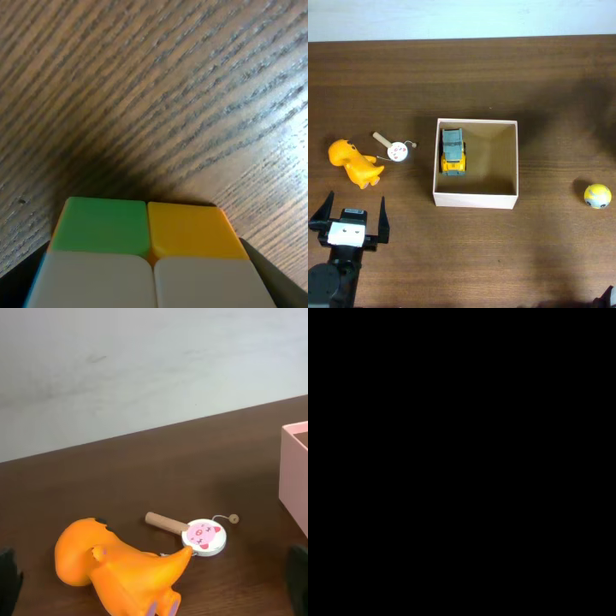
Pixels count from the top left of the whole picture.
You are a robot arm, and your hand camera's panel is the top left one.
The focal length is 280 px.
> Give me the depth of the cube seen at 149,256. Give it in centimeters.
6.9 centimeters.
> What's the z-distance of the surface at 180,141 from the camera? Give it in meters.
0.083 meters.
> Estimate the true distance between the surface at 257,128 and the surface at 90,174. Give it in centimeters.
5.2 centimeters.
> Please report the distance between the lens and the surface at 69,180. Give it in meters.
0.085 meters.
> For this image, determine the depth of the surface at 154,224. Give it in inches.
3.1 inches.
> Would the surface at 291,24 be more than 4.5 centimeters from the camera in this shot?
Yes.
